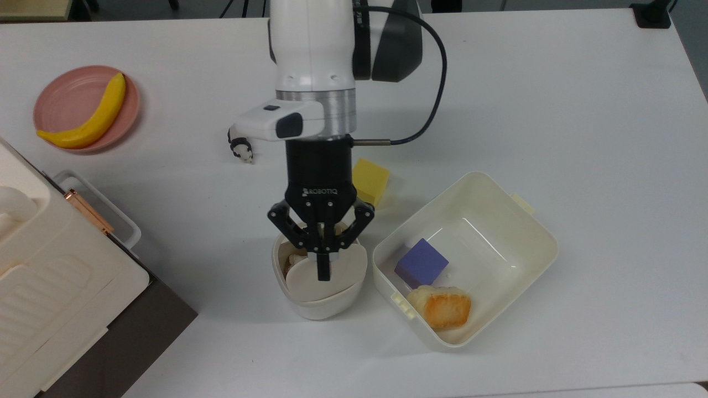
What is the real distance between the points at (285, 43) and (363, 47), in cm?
11.0
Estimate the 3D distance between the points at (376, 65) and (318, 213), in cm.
18.8
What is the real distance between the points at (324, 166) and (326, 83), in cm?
8.7
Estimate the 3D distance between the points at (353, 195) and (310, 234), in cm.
6.8
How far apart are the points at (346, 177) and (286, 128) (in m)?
0.095
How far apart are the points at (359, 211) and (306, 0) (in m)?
0.234
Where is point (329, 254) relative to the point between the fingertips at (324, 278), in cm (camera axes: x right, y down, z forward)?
0.8, -3.1, -1.7
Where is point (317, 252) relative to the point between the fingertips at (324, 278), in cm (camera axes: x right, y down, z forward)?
-0.7, -3.4, -2.2
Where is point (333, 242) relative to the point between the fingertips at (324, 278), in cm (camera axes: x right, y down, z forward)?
1.3, -4.6, -2.7
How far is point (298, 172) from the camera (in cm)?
53.6
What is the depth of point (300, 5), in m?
0.478
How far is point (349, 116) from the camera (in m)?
0.526
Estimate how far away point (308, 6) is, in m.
0.477
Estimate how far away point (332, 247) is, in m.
0.580
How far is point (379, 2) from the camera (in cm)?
56.9
